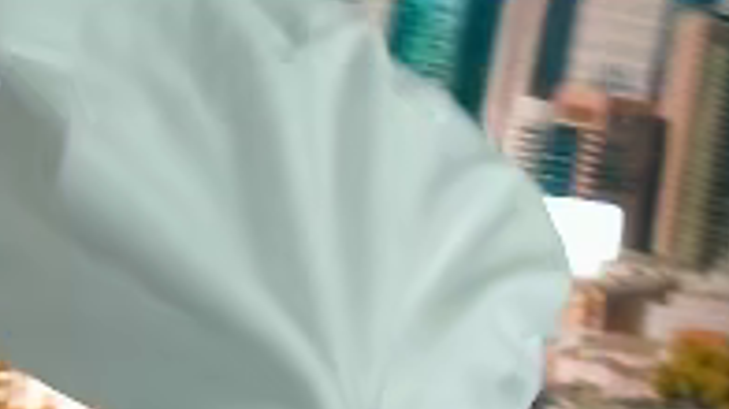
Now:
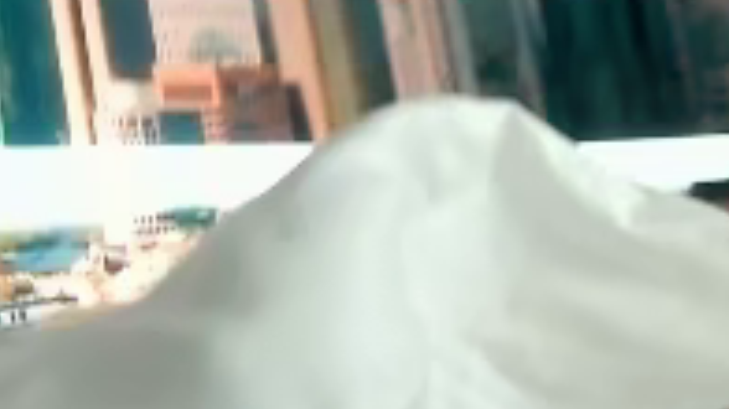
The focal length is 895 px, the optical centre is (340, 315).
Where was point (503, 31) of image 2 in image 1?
out of view
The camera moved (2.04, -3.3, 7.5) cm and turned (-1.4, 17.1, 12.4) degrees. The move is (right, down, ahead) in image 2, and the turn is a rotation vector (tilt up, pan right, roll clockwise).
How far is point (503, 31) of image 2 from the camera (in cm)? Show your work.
Same point in image 1: out of view, so can't triangulate
Depth by eye ≈ 49.8 cm
